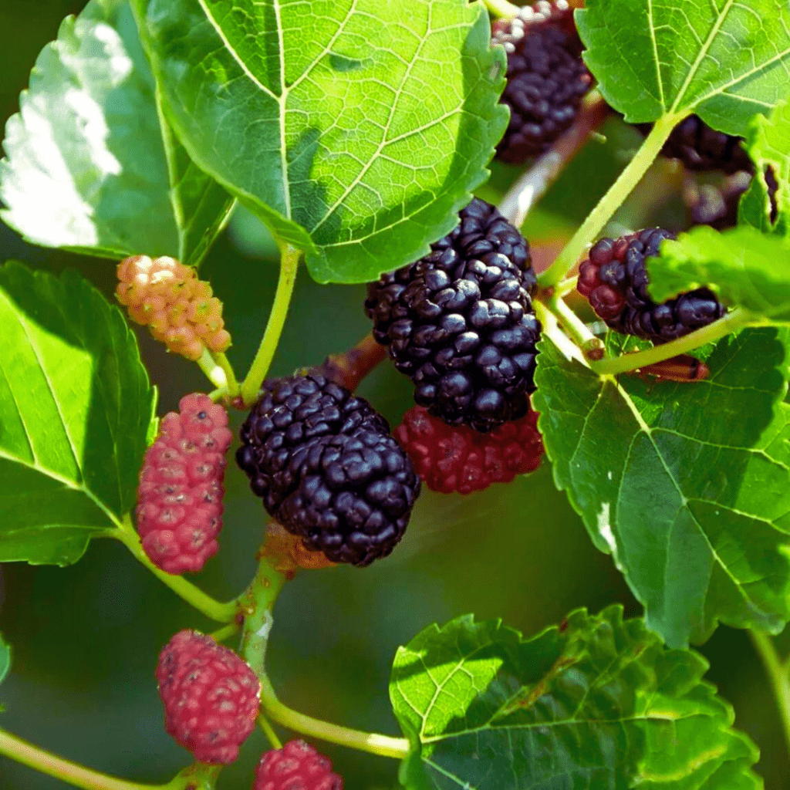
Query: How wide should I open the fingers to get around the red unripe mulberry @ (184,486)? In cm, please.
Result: 0.9 cm
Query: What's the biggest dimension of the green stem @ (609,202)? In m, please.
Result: 0.023 m
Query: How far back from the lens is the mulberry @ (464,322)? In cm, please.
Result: 16.3 cm
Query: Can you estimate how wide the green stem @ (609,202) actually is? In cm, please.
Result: 0.2 cm
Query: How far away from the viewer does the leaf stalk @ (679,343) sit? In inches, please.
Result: 6.2 in
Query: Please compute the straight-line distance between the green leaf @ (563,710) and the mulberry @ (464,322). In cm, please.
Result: 4.3 cm
